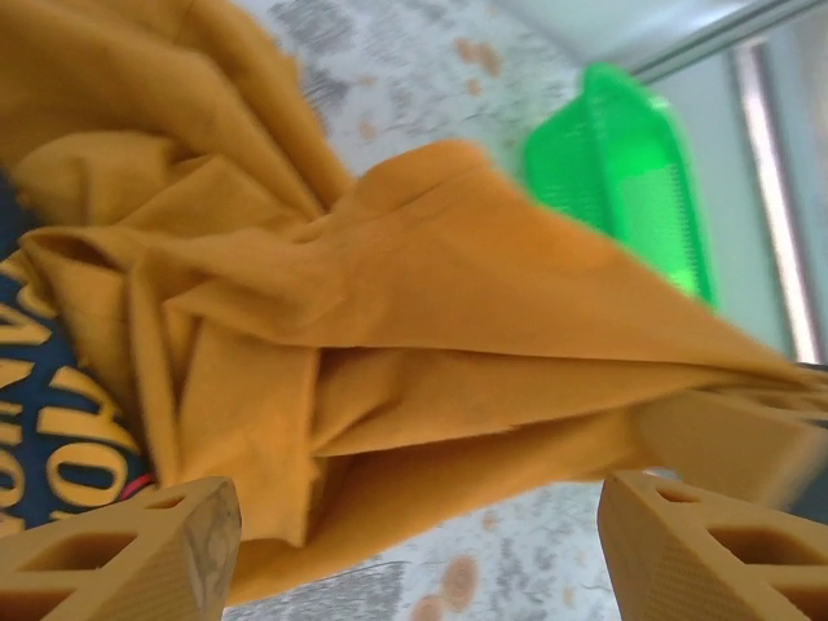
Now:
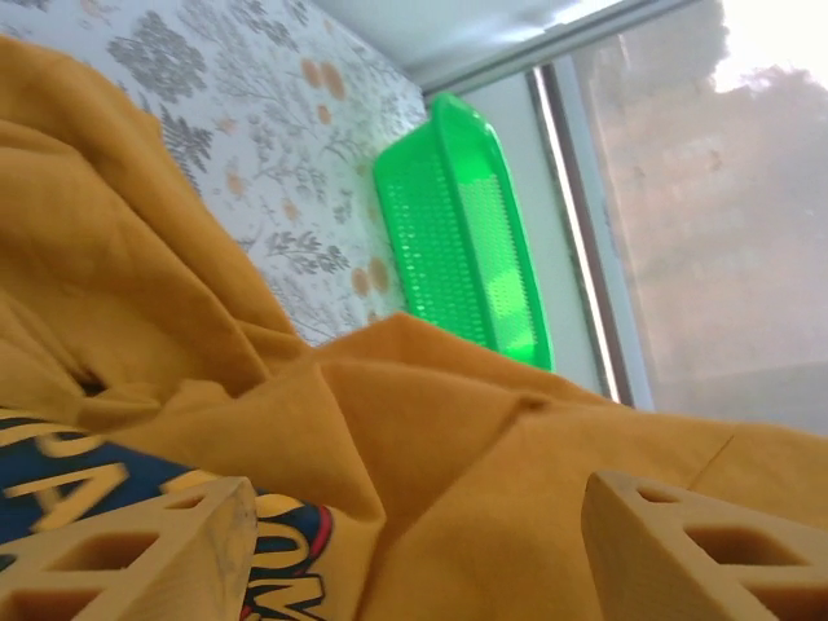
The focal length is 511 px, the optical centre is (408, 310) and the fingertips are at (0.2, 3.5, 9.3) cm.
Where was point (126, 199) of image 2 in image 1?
[246, 100]
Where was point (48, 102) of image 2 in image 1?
[199, 23]
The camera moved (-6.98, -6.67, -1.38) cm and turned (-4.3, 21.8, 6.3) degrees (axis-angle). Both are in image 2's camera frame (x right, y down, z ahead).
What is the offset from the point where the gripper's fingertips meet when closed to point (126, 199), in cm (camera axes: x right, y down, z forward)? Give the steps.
Same point in image 1: (246, 100)
Lens distortion: small
Corrected for the turn = (246, 100) rotated by (4.3, -21.8, -6.3) degrees = (-59, 31)
Shift in x = -59 - 126 = -185 px
Pixels from centre = -59 - 408 = -467 px
Depth = (focal length * move right - pixels from centre * move ahead) / shift = (511 * (-6.98) - (-467) * (-1.38)) / (-185) = (-3566.78 - 644.46) / (-185) = -4211.24 / (-185) = 22.8 cm
Right of the camera = (x - centre x) * depth / focal length = (126 - 408) * 22.8 / 511 = -12.6 cm
Down from the camera = (y - centre y) * depth / focal length = (199 - 310) * 22.8 / 511 = -5.0 cm
Offset = (right, down, depth) - fingertips = (-12.6, -5.0, 22.8) - (0.2, 3.5, 9.3) = (-12.8, -8.5, 13.5) cm
If I closed now, would that point be between the fingertips? no
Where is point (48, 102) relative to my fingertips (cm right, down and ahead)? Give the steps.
Same point in image 1: (199, 23)
Lens distortion: small
Corrected for the turn = (199, 23) rotated by (4.3, -21.8, -6.3) degrees = (-160, -85)
Shift in x = -160 - 48 = -208 px
Pixels from centre = -160 - 408 = -568 px
Depth = (focal length * move right - pixels from centre * move ahead) / shift = (511 * (-6.98) - (-568) * (-1.38)) / (-208) = (-3566.78 - 783.84) / (-208) = -4350.62 / (-208) = 20.9 cm
Right of the camera: about -14.9 cm
Down from the camera: about -8.6 cm
Offset = (right, down, depth) - fingertips = (-14.9, -8.6, 20.9) - (0.2, 3.5, 9.3) = (-15.1, -12.1, 11.6) cm
If I closed now, would that point be between the fingertips? no
